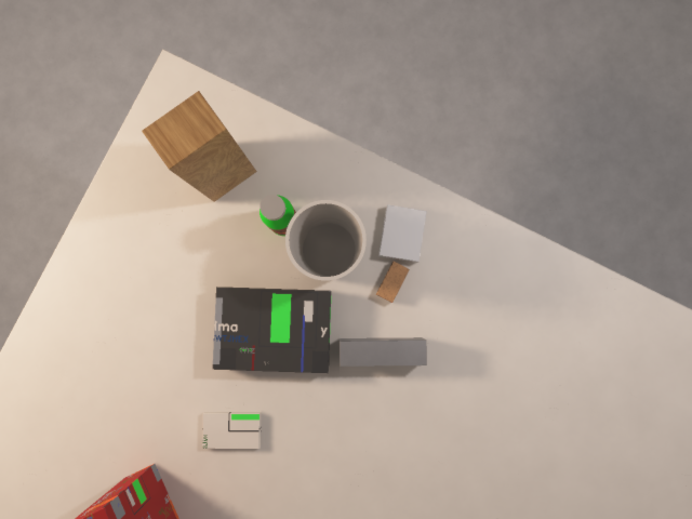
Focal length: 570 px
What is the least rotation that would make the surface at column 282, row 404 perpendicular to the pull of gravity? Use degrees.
0
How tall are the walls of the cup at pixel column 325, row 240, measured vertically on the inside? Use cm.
13.5
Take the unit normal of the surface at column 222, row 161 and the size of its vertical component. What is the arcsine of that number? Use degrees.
0
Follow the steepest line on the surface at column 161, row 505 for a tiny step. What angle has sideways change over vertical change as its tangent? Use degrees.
0
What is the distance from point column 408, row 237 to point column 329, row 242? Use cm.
11.2
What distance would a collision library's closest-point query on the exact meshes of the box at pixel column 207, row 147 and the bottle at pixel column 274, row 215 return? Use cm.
6.0
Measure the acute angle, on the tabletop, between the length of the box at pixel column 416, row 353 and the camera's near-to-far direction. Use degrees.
89
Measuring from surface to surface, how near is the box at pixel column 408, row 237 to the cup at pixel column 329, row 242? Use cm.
2.9
